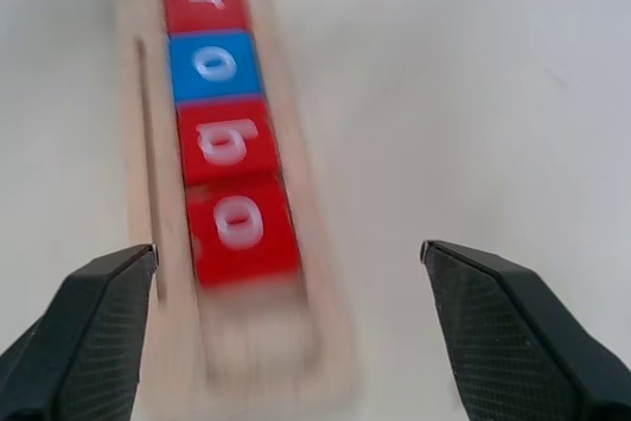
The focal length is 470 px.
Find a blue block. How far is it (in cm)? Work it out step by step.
Location: (212, 65)
Edges: (171, 70), (255, 60)
Span in pixels = √((255 - 171)² + (70 - 60)²) = 85 px
True span ≈ 3.2 cm
Distance from the camera = focal length · true span / span in pixels = 470 · 3.2 / 85 = 17.7 cm
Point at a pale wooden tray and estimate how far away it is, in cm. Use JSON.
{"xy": [266, 345], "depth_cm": 14.1}
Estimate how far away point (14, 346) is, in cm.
6.4
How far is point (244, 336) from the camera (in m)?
0.142
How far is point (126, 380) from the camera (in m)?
0.079
